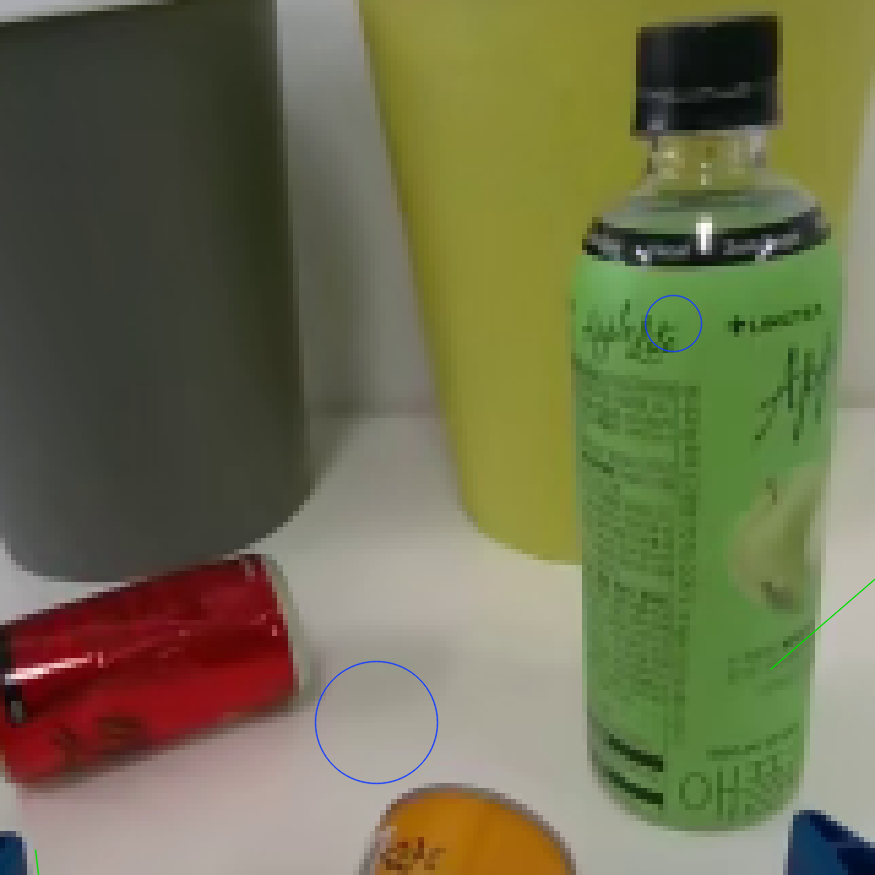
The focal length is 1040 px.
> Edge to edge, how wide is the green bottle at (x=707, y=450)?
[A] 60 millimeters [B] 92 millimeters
A
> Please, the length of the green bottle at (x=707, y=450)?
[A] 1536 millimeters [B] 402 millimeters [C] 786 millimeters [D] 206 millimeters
D
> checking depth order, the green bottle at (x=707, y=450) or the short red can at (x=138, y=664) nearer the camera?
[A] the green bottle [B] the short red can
A
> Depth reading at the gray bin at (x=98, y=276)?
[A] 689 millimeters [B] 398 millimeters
B
